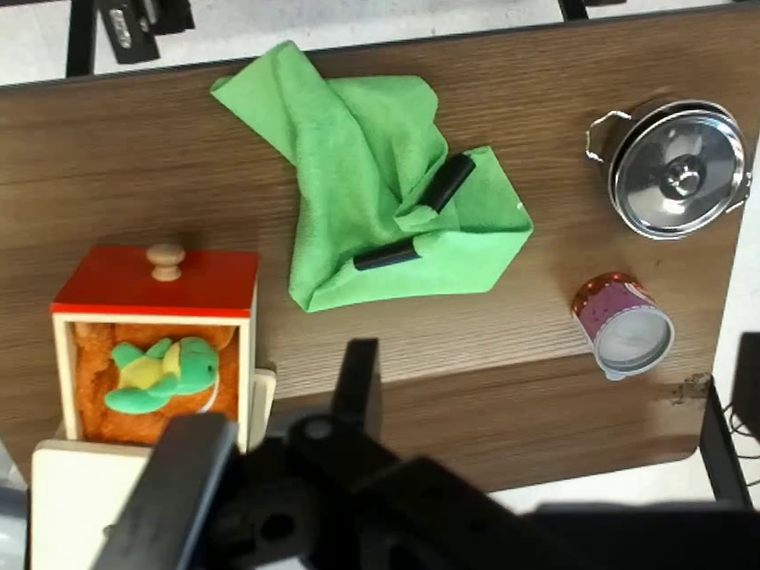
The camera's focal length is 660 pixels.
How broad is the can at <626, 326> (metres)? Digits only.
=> 0.059
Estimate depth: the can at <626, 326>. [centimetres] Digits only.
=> 53.2
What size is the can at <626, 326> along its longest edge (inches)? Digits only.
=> 3.5
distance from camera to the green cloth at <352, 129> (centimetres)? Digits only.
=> 44.4
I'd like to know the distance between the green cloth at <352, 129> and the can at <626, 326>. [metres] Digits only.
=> 0.265
